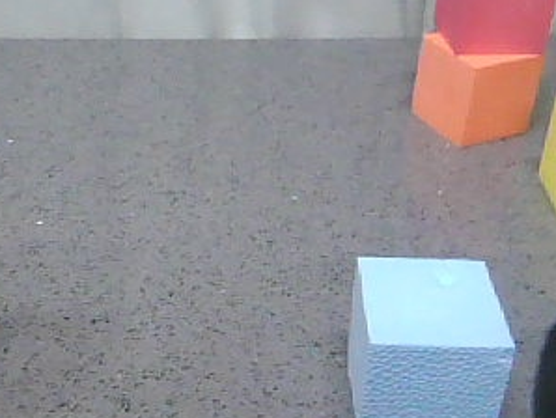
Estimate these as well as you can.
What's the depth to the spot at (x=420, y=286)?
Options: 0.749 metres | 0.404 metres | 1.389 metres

0.404 metres

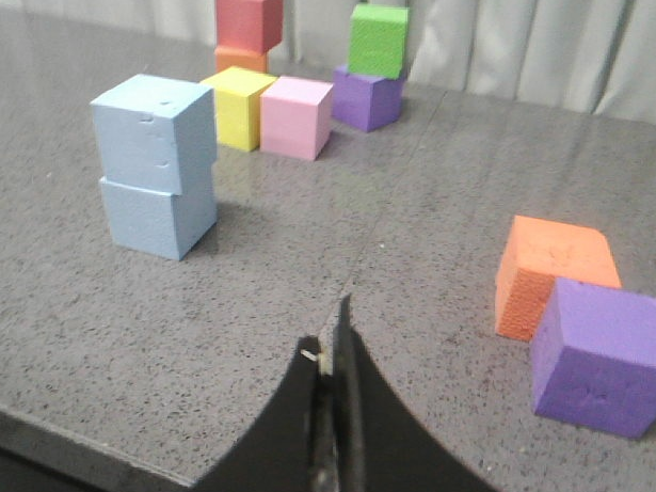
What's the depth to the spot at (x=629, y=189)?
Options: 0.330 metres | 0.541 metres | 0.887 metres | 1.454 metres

0.541 metres

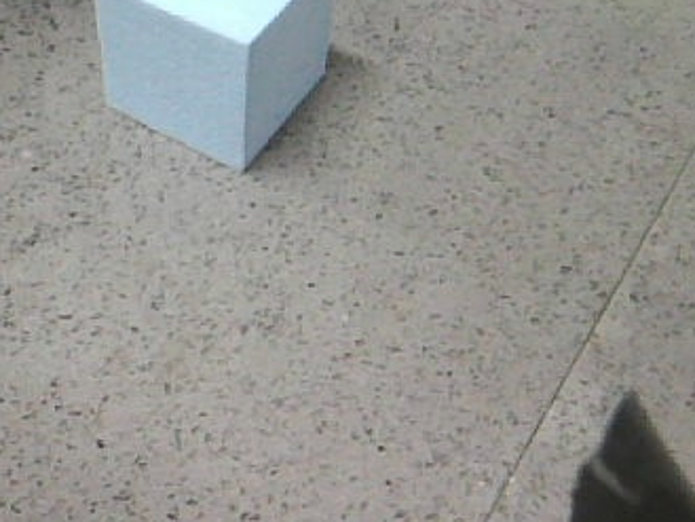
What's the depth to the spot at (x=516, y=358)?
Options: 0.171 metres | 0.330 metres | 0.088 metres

0.330 metres

